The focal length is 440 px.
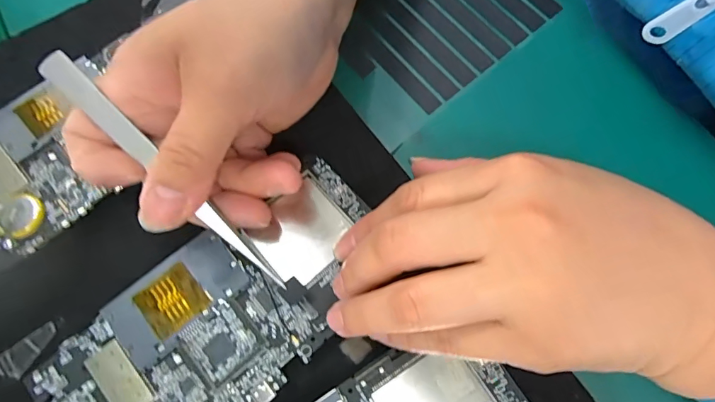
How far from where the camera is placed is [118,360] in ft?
0.59

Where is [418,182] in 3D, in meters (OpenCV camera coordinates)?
(0.024, -0.007, 0.170)

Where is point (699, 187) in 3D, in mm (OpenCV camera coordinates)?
(155, -6, 197)

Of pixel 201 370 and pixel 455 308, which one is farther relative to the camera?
pixel 201 370

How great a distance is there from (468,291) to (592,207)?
0.162 ft

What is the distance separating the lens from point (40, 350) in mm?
188

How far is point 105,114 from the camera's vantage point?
0.17 m

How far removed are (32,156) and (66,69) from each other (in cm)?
7.1

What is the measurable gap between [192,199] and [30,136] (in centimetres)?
11.0

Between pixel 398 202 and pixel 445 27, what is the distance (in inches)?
4.88

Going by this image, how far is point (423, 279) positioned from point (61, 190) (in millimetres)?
175

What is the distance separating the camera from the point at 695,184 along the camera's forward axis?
0.20m

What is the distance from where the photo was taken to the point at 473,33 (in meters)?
0.24

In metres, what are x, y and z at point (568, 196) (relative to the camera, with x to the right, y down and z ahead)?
(0.068, -0.001, 0.141)

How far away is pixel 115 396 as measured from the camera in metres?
0.17

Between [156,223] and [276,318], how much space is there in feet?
0.21

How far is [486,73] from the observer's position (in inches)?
9.07

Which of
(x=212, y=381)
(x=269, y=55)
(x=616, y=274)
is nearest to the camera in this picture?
(x=616, y=274)

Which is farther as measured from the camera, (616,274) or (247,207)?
(247,207)

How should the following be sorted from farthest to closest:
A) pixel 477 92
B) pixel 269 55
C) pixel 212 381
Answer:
pixel 477 92, pixel 212 381, pixel 269 55

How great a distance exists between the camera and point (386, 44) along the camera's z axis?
9.66 inches

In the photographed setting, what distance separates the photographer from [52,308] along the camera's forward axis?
0.19 meters
